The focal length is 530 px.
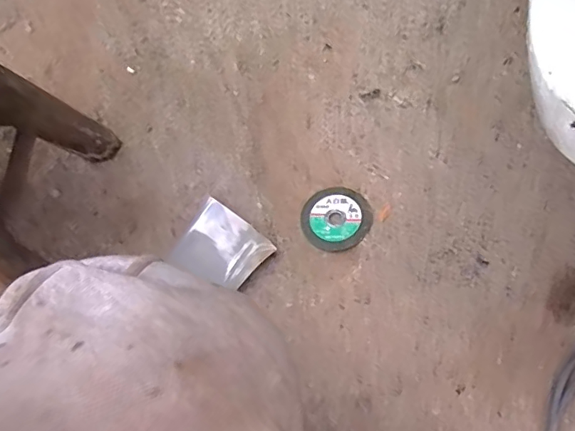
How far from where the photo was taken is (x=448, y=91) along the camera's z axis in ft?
2.37

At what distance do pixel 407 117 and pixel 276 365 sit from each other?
1.811 ft

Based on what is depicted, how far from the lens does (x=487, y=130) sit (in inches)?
26.90

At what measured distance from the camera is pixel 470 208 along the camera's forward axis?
2.101 feet

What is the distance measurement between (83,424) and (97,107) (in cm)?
66.1

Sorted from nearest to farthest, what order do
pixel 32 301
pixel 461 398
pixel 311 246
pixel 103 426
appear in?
pixel 103 426
pixel 32 301
pixel 461 398
pixel 311 246

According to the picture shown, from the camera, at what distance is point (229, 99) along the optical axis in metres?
0.73

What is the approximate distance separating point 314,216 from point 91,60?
0.41 meters

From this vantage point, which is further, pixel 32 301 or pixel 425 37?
pixel 425 37

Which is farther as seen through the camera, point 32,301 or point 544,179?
point 544,179

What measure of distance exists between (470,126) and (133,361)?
0.61 metres

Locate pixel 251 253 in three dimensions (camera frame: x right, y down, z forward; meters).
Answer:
(-0.040, 0.045, 0.618)

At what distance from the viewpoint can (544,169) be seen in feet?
2.14

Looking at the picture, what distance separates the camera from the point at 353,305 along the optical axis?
601 mm

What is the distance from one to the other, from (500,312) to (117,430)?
0.52 m

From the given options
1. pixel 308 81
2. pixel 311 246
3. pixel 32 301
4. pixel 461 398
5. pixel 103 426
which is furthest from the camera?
pixel 308 81

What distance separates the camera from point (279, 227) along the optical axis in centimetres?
65.3

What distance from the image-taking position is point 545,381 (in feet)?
1.81

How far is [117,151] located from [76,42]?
0.731ft

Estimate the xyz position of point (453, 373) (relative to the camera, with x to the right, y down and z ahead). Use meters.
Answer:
(0.183, 0.174, 0.565)

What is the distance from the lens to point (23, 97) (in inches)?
20.91

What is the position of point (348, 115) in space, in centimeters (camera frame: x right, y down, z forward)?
(8.3, -13.5, 70.6)

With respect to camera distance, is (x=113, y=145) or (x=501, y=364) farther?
(x=113, y=145)
